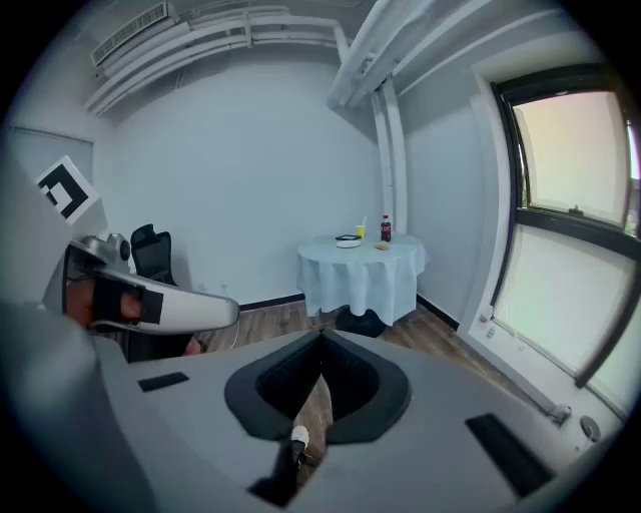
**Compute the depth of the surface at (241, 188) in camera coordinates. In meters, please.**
1.2

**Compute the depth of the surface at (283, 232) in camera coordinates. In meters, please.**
1.4

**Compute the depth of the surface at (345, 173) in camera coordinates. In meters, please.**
1.4

